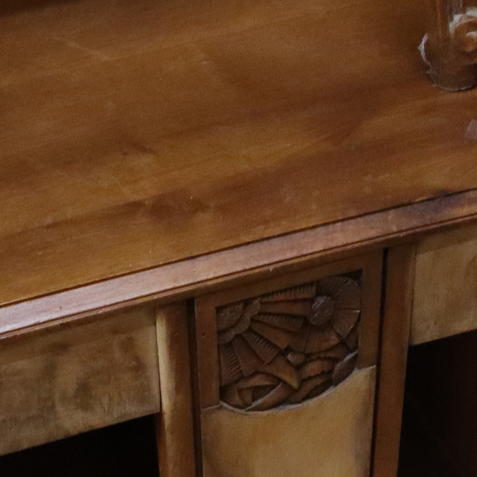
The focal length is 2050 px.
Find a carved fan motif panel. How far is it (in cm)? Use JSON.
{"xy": [288, 344], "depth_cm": 126.3}
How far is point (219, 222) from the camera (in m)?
1.235
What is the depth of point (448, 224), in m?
1.242
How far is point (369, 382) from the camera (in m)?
1.309
